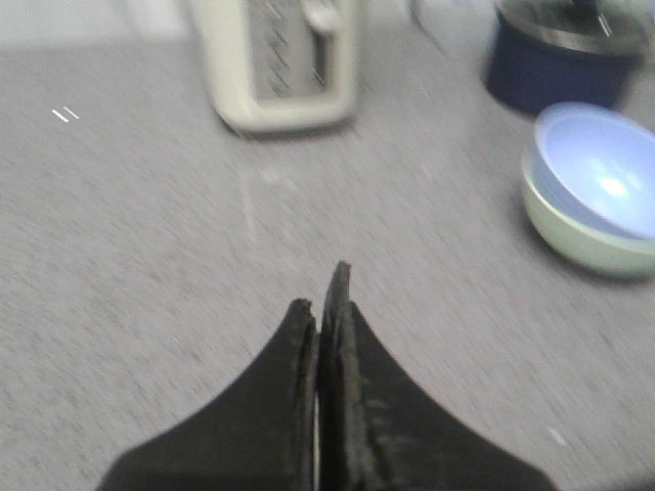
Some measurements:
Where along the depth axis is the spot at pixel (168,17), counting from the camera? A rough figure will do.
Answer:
about 0.68 m
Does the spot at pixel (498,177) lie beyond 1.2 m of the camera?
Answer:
no
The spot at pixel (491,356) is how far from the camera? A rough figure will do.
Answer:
about 0.35 m
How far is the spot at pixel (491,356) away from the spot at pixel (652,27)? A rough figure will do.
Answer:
about 0.42 m
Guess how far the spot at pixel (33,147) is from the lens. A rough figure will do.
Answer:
about 0.50 m
